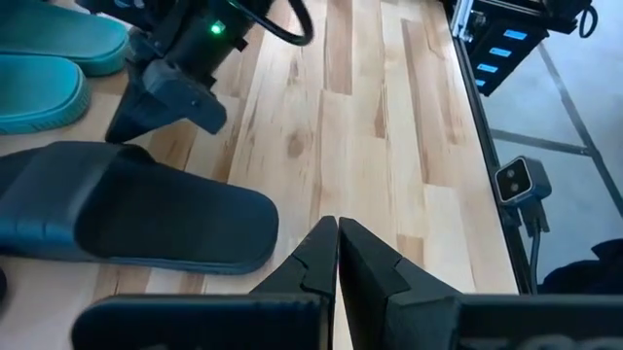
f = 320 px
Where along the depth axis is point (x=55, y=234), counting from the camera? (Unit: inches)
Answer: Around 9.5 inches.
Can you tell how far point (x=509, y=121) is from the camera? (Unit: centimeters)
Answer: Its depth is about 183.3 centimeters.
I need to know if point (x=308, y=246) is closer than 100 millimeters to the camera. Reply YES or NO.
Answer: YES
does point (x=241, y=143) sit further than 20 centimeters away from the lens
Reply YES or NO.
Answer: YES
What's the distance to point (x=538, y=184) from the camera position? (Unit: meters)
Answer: 0.341 meters, roughly.
